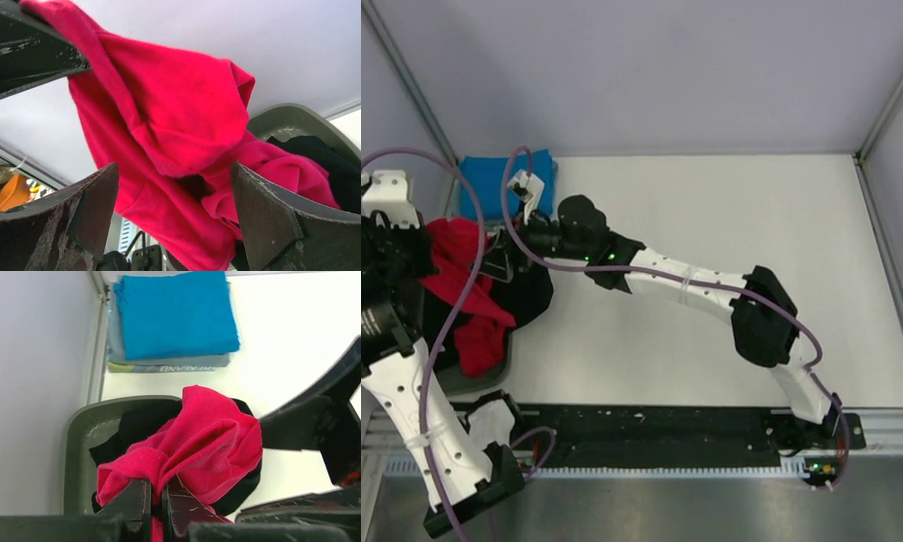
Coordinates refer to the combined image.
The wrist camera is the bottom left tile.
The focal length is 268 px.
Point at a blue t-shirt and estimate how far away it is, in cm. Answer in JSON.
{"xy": [177, 312], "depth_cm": 54.2}
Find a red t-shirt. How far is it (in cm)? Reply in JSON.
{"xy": [208, 442], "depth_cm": 12.9}
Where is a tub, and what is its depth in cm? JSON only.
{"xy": [73, 445], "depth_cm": 52.1}
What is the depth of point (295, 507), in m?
0.157
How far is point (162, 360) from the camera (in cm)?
54.6
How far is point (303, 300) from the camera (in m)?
0.596
